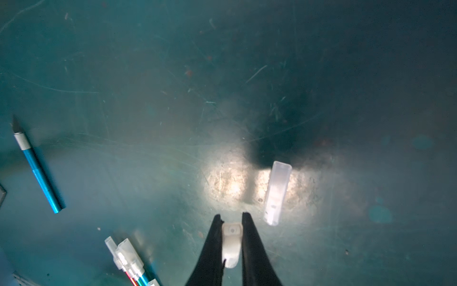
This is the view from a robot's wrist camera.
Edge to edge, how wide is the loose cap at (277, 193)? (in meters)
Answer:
0.013 m
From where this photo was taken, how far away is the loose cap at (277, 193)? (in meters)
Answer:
0.109 m
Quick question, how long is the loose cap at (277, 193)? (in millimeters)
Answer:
47 mm
